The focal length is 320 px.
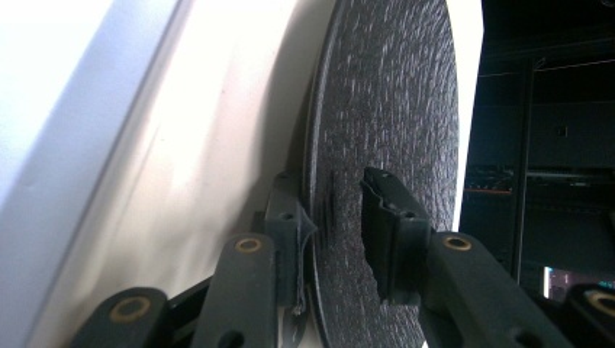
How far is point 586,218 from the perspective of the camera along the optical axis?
1.596 meters

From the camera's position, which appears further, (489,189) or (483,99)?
(489,189)

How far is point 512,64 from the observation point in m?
1.265

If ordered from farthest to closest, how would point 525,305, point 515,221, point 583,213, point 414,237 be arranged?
point 583,213 → point 515,221 → point 414,237 → point 525,305

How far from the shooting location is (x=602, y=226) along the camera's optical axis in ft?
4.974

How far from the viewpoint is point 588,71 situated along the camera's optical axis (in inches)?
45.90

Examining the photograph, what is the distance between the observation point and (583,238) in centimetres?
148.9

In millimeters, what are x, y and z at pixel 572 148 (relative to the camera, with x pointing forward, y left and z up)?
(1294, -1103, 109)

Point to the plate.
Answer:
(392, 94)

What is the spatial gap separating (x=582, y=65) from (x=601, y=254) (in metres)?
0.831

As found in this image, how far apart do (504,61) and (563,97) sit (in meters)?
0.267

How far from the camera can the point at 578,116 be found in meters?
1.286

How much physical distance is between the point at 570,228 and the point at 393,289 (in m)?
1.995

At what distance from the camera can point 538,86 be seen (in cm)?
127.2

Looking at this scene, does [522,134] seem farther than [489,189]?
No

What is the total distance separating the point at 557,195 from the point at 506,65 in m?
0.907

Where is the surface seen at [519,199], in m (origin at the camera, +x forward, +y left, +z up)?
(1.079, -0.739, -0.084)

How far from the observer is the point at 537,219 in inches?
66.65
